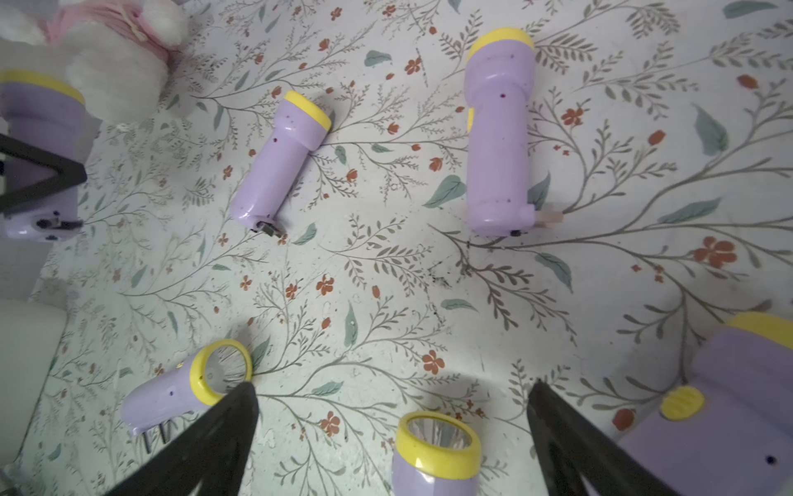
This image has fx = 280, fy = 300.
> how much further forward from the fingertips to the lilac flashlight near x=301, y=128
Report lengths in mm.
approx. 198 mm
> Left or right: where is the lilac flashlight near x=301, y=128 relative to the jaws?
left
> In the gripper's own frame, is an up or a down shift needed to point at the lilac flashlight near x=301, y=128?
up
